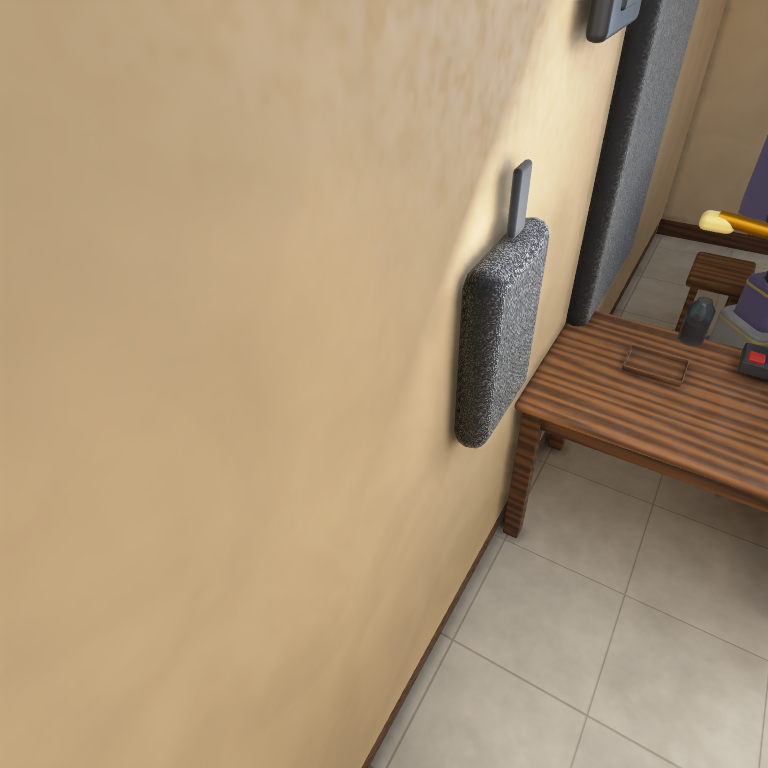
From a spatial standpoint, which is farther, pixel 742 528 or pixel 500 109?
pixel 742 528

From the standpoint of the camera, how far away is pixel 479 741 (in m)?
1.84

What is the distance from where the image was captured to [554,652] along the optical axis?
2.04 m

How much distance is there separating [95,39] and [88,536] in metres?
0.41

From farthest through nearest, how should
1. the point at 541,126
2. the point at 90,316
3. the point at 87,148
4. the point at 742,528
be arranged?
the point at 742,528
the point at 541,126
the point at 90,316
the point at 87,148

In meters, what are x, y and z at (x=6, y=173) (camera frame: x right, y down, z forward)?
(-0.246, -0.137, 0.365)

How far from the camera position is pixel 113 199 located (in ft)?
1.43

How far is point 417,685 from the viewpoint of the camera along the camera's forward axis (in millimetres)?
1979

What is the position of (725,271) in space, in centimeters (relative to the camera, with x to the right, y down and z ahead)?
(182.8, -60.2, 299.7)

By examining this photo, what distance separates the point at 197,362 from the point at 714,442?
1.71 meters

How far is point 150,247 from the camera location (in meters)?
0.48

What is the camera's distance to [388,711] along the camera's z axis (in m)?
1.78

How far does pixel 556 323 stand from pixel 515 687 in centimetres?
131.6

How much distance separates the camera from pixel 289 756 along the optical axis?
115.2 centimetres

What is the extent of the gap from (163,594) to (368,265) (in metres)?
0.49

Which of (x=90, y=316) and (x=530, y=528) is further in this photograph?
(x=530, y=528)

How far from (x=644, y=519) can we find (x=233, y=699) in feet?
6.91

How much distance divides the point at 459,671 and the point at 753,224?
1.75 meters

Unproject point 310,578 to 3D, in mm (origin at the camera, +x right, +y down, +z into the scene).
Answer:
(-127, 335, 964)

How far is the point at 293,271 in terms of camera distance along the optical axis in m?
0.65

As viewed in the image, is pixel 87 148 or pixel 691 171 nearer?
pixel 87 148

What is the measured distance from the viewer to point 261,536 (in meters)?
0.78

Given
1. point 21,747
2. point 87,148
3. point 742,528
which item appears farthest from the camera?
point 742,528
